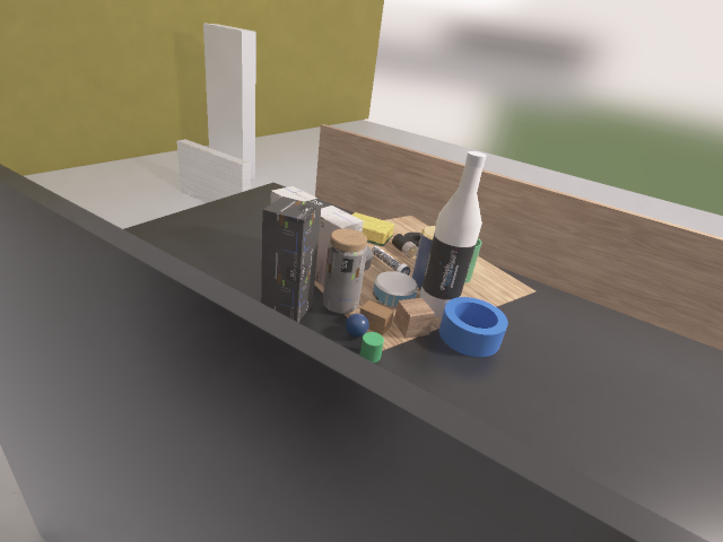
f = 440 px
Question: hey which is further back, the surface at (x=299, y=370) or the can at pixel (x=393, y=288)
Answer: can at pixel (x=393, y=288)

Question: Depth-wise, the surface at (x=408, y=251) or the surface at (x=348, y=326): which comes first?
Answer: surface at (x=348, y=326)

Question: Quick one: depth of the surface at (x=333, y=251) (metres)?
Answer: 0.736

Question: The block at pixel (x=377, y=316) — depth (metres)?
Answer: 0.748

Question: farther from camera: the surface at (x=406, y=256) than the jar at pixel (x=345, y=270)? Yes or no?
Answer: Yes.

Question: please estimate depth for the surface at (x=303, y=197)
[metres]
Answer: 0.883

